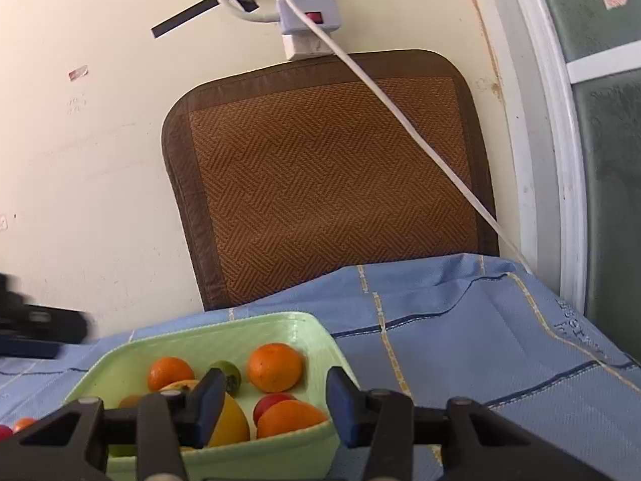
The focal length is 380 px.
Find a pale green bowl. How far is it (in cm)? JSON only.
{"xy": [300, 454], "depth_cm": 15.7}
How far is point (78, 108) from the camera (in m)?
0.43
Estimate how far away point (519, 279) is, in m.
0.32
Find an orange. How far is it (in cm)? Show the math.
Location: (275, 365)
Edges: (246, 367), (302, 367)
Span in pixels = 302 - 246 = 56 px
True span: about 4.3 cm
Depth = focal length * true span / span in pixels = 380 * 4.3 / 56 = 29.2 cm
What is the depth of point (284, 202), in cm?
43.5
